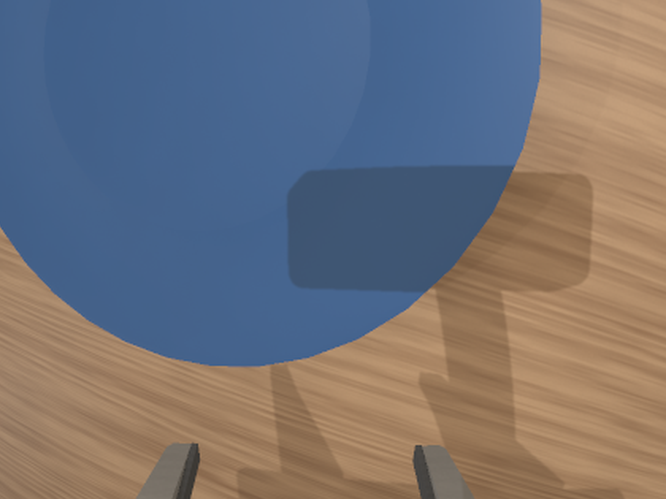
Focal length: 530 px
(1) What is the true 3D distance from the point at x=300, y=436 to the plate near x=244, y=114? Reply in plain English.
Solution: The plate near x=244, y=114 lies at a distance from the point at x=300, y=436 of about 13.6 cm.
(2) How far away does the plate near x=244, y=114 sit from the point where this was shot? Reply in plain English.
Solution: The plate near x=244, y=114 is at a depth of 17.5 cm.
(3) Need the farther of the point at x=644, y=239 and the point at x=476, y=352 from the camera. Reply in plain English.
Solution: Of the two, the point at x=644, y=239 and the point at x=476, y=352, the farther is the point at x=476, y=352.
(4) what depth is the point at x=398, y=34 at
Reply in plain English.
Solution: From where the picture was taken, the point at x=398, y=34 is about 15.0 cm away.
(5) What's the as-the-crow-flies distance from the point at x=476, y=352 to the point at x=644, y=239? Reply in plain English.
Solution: As the crow flies, the point at x=476, y=352 to the point at x=644, y=239 is 7.2 cm.
